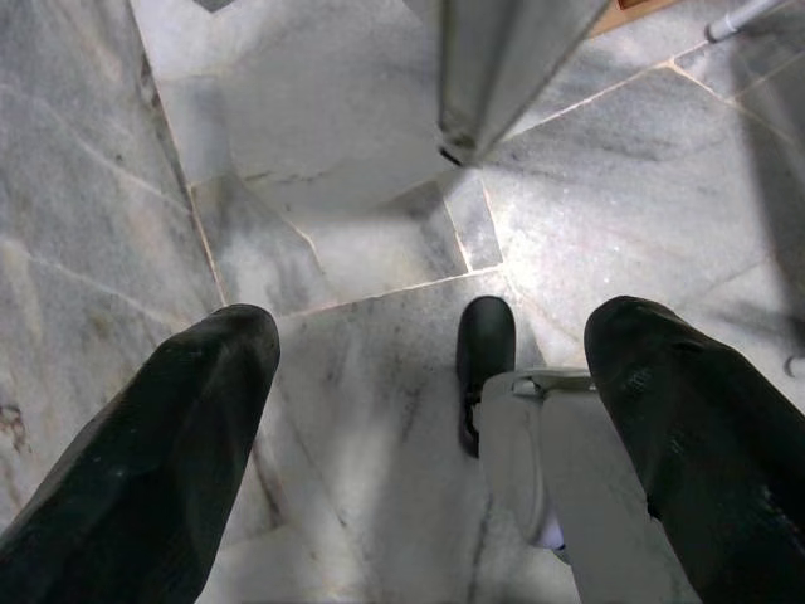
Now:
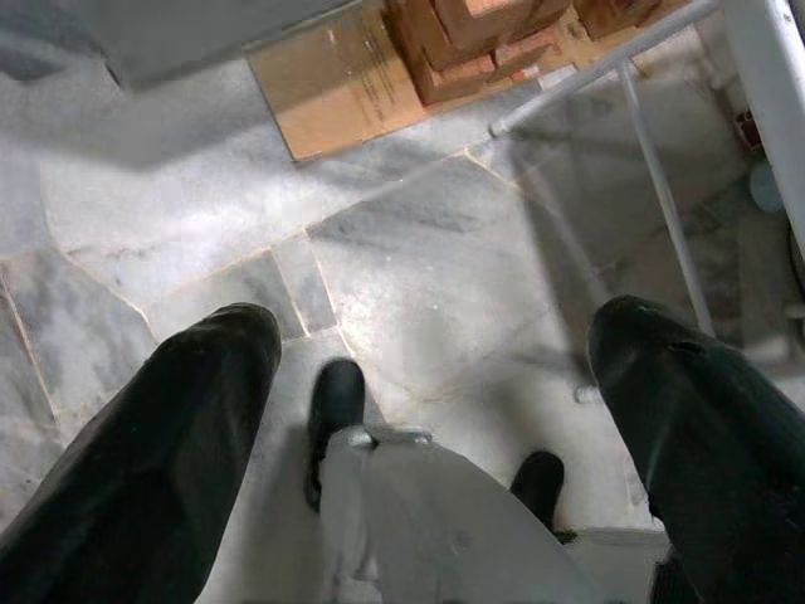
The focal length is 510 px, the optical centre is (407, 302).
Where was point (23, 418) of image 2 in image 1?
hidden
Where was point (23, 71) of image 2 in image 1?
[211, 0]
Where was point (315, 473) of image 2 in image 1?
[469, 418]
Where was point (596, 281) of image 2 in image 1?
out of view
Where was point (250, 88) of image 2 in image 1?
[423, 0]
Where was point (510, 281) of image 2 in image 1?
[713, 222]
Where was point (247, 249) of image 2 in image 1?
[412, 178]
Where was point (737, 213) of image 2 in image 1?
out of view
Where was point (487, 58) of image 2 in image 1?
out of view
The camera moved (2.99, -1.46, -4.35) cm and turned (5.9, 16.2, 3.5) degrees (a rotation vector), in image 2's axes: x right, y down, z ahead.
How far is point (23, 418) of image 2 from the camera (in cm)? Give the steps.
Same point in image 1: hidden, so can't triangulate
Estimated depth: about 59.2 cm
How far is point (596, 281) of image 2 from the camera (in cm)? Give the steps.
Same point in image 1: out of view, so can't triangulate
Estimated depth: about 74.1 cm
